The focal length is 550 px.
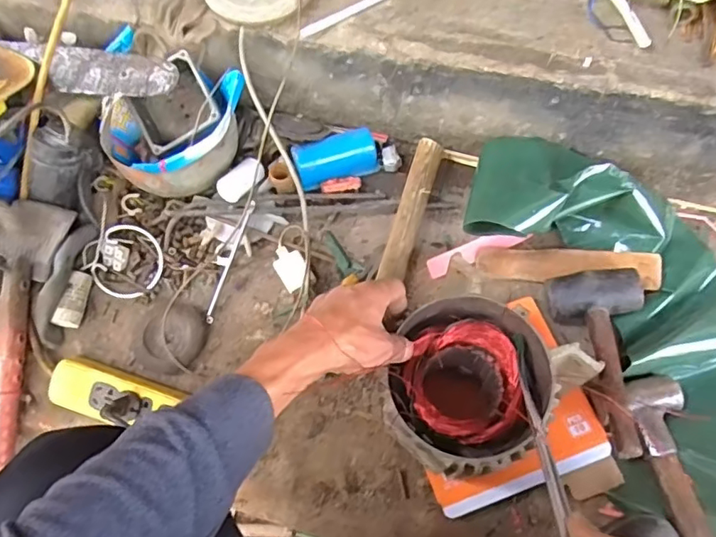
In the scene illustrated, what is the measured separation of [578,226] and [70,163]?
0.664 metres

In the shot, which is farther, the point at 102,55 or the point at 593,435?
the point at 102,55

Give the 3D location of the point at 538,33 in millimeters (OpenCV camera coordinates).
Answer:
(217, -283, 662)

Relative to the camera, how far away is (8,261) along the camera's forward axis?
0.682 metres

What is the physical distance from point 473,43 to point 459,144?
0.516 feet

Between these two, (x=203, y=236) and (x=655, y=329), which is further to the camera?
(x=203, y=236)

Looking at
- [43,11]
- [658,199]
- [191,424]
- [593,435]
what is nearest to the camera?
[191,424]

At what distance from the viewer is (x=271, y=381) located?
382mm

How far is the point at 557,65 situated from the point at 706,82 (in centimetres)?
16.4

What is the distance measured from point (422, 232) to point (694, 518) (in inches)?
17.39

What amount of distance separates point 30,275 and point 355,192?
43.4 cm

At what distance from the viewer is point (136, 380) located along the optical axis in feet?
2.189

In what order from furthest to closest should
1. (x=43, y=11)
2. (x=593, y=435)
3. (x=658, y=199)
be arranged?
(x=43, y=11) > (x=658, y=199) > (x=593, y=435)

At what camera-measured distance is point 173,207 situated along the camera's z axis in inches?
29.72

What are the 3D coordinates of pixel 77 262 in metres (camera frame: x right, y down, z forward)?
(-0.364, -0.008, 0.712)

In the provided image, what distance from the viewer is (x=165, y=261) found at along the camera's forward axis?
73.9 centimetres

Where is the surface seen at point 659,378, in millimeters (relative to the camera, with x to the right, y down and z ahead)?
(343, 125, 625)

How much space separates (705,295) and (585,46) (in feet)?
1.104

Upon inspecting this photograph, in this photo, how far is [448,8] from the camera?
0.692 m

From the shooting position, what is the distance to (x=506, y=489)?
61.0 cm

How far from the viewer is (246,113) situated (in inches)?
30.89

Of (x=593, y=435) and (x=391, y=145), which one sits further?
(x=391, y=145)

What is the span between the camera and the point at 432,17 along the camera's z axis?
685mm
